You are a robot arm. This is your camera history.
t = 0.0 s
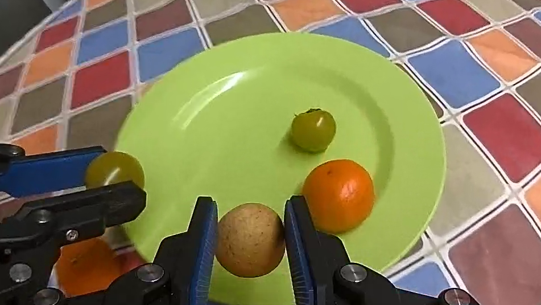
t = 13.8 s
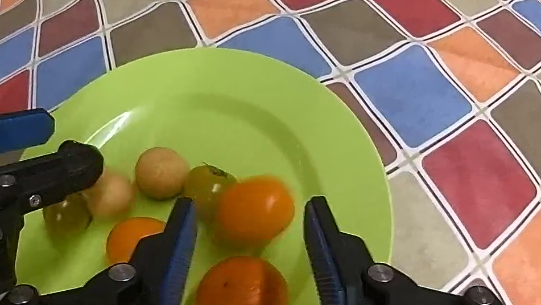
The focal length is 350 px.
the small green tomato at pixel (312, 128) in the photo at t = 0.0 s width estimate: 28 mm.
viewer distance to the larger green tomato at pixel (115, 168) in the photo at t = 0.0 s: 146 mm.
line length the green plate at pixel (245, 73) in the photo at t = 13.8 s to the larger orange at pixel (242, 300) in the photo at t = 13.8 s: 139 mm.
